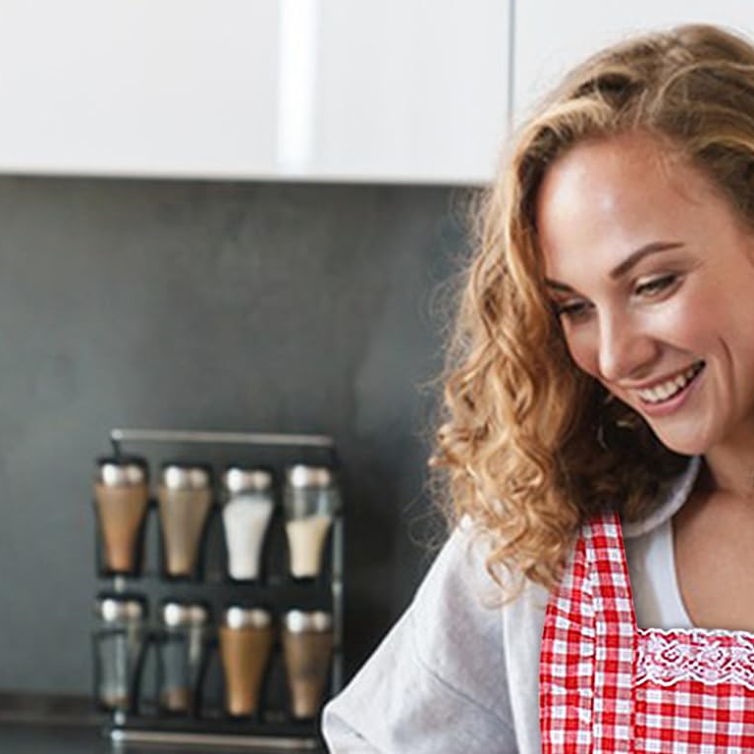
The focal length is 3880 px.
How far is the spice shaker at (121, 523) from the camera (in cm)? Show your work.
Edge pixels: (120, 459), (120, 575)
Real size ≈ 11.1 cm
Size in pixels = 575 - 459 = 116 px
Depth = focal length × real size / size in pixels = 3880 × 11.1 / 116 = 371.3 cm
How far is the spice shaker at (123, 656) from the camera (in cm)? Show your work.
Edge pixels: (120, 595), (115, 717)
Real size ≈ 11.7 cm
Size in pixels = √((120 - 115)² + (717 - 595)²) = 122 px
Depth = focal length × real size / size in pixels = 3880 × 11.7 / 122 = 372.1 cm
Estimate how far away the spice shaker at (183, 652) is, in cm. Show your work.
Edge pixels: (185, 603), (179, 714)
Real size ≈ 10.9 cm
Size in pixels = √((185 - 179)² + (714 - 603)²) = 111 px
Depth = focal length × real size / size in pixels = 3880 × 10.9 / 111 = 381.0 cm
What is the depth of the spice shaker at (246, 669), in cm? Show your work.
Edge pixels: (246, 607), (246, 719)
Real size ≈ 10.7 cm
Size in pixels = 719 - 607 = 112 px
Depth = focal length × real size / size in pixels = 3880 × 10.7 / 112 = 370.7 cm
